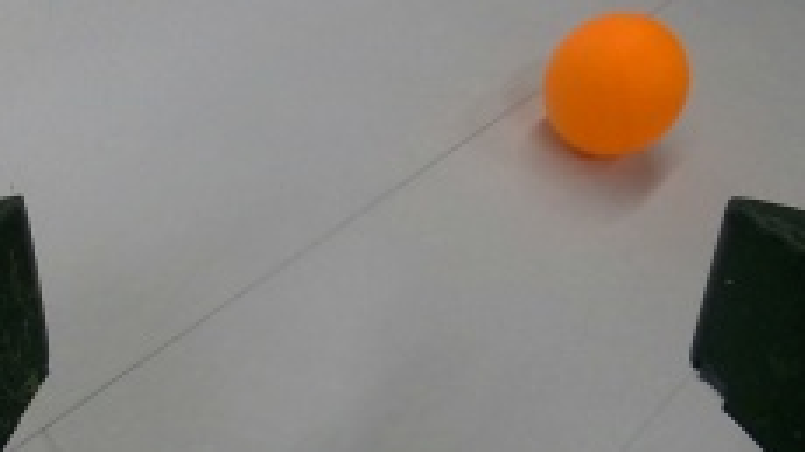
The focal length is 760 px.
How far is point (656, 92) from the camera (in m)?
0.21
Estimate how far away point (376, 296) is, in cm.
19.7
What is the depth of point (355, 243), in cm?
20.7
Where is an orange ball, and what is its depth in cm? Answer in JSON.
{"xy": [617, 78], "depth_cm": 20.5}
